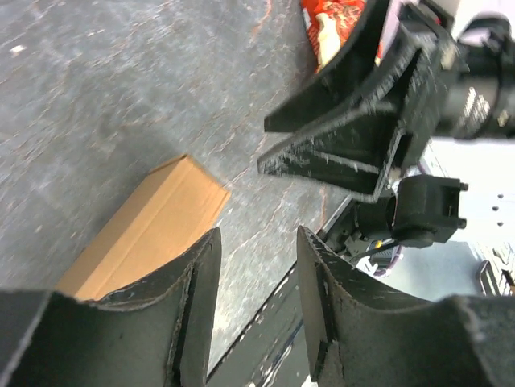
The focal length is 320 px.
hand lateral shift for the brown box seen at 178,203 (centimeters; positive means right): -6.1
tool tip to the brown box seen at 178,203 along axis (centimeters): 6.8
